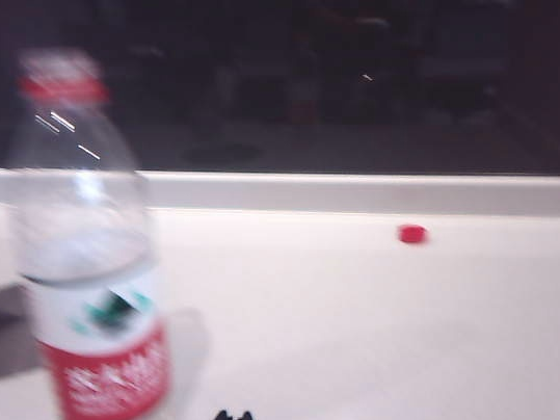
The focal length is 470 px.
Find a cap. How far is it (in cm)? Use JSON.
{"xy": [412, 234], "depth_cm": 58.3}
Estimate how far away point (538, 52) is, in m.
0.585
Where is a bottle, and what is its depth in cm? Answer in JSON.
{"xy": [89, 282], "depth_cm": 21.8}
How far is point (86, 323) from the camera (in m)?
0.226
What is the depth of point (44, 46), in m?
0.674
